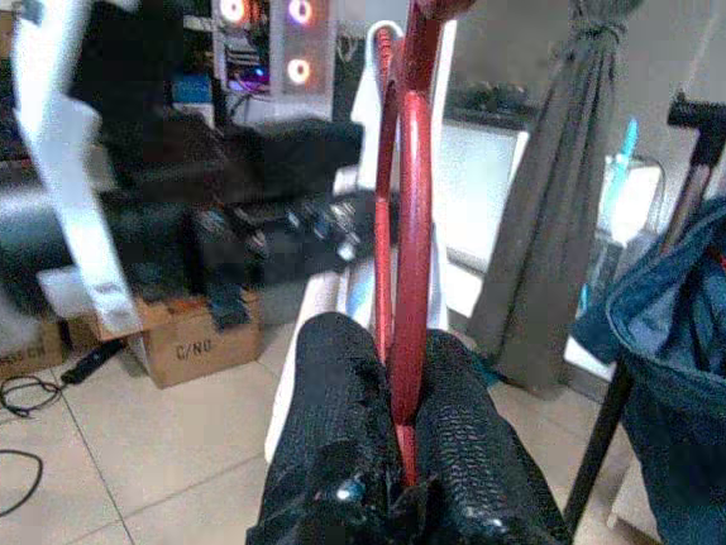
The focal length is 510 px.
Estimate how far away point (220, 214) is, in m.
0.16
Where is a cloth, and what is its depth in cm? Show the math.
Pixel: (552, 266)
Edges: (516, 177), (598, 197)
Size in pixels = √((598 - 516)² + (197 - 177)²) = 84 px
Actual size ≈ 19.4 cm
Distance = focal length · actual size / size in pixels = 510 · 19.4 / 84 = 117.8 cm
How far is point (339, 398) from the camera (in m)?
0.07
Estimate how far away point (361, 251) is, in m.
0.17
